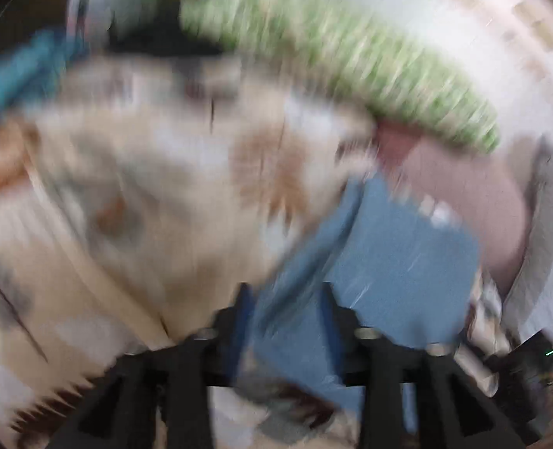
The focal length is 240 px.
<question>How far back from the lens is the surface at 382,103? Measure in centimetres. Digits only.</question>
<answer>34.6</answer>
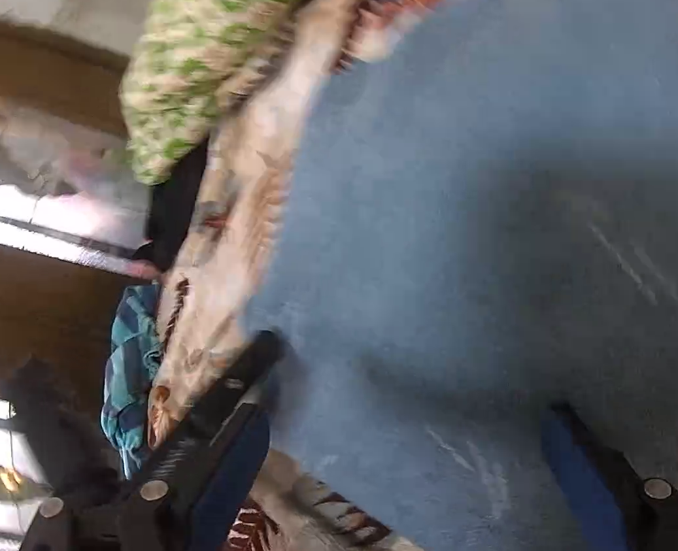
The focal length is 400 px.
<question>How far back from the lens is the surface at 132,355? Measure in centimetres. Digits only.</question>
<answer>60.4</answer>
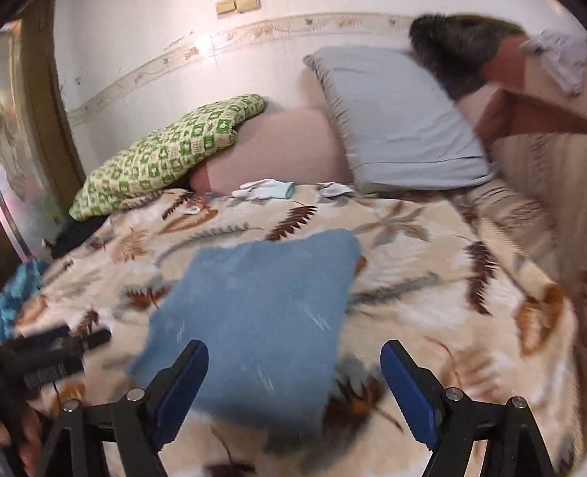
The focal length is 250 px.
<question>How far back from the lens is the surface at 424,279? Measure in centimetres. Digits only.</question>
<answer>34.9</answer>
